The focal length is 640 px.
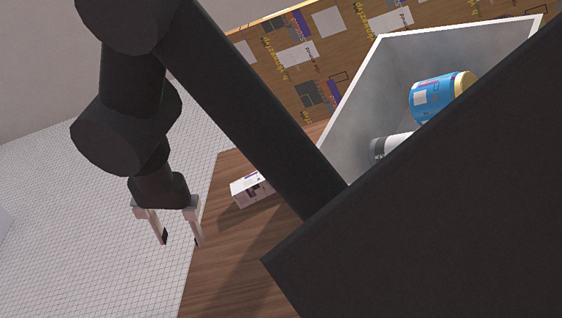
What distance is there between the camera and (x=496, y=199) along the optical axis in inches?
19.30

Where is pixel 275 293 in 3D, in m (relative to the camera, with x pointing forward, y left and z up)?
(1.080, 0.009, -0.228)

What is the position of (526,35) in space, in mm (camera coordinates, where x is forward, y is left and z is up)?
(1068, -412, 207)

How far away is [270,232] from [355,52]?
0.607 m

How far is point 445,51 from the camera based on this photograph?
116.5 centimetres

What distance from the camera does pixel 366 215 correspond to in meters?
0.429

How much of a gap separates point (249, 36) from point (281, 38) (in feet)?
0.265

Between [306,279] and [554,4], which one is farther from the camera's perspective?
[554,4]

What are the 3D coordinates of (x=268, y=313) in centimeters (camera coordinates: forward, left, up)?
(105.4, 2.0, -25.6)

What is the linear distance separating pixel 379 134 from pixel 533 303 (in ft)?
2.152

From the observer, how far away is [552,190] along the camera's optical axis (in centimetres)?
52.1

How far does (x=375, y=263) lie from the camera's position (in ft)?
1.478

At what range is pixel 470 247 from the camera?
19.52 inches

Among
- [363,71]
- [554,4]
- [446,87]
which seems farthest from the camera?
[554,4]

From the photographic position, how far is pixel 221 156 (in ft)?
4.821

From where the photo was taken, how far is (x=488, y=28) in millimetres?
1091

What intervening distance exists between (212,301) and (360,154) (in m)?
0.371

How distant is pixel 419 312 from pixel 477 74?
0.773m

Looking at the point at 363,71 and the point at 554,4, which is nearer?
the point at 363,71

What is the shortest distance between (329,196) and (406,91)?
0.579m

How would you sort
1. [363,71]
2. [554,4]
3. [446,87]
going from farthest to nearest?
1. [554,4]
2. [363,71]
3. [446,87]

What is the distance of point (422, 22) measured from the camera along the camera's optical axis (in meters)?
1.532

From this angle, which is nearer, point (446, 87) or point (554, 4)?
point (446, 87)
